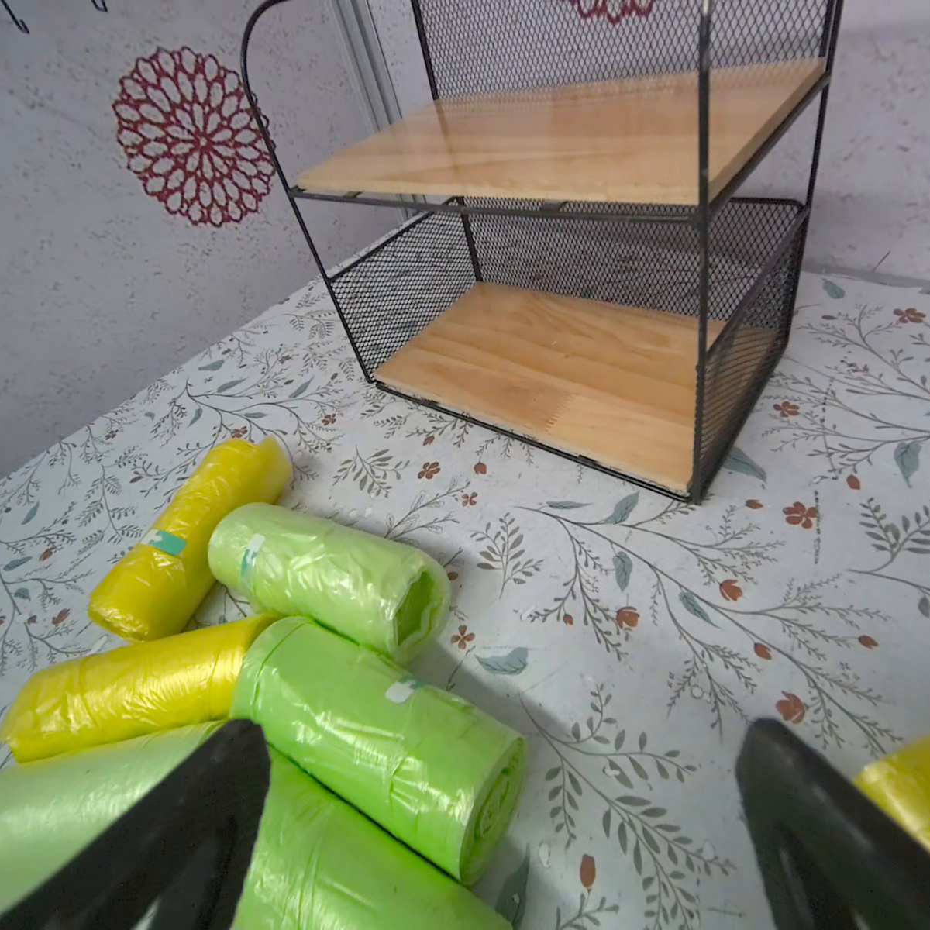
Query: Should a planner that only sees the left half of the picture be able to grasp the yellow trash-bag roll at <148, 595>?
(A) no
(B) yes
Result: (B)
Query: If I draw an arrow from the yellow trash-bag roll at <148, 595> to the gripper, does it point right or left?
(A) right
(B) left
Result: (A)
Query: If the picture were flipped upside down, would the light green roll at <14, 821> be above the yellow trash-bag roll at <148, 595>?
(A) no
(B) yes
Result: (B)
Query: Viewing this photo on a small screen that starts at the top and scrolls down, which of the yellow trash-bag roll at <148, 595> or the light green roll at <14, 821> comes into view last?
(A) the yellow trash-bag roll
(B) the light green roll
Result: (B)
